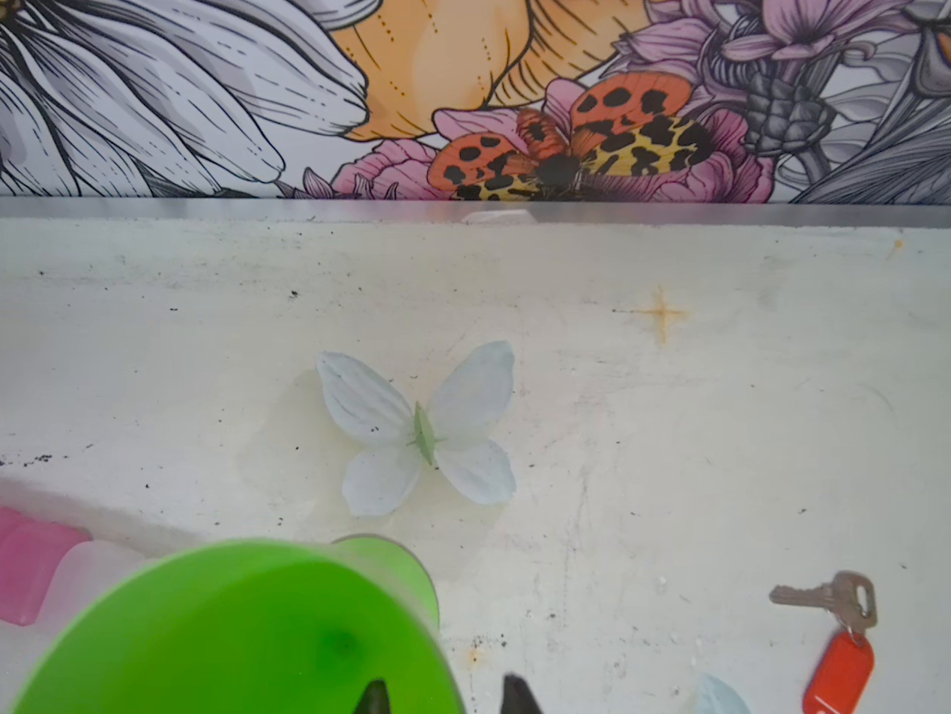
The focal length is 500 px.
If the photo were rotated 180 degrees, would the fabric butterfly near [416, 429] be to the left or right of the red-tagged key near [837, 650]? right
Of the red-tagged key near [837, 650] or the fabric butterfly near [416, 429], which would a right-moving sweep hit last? the red-tagged key
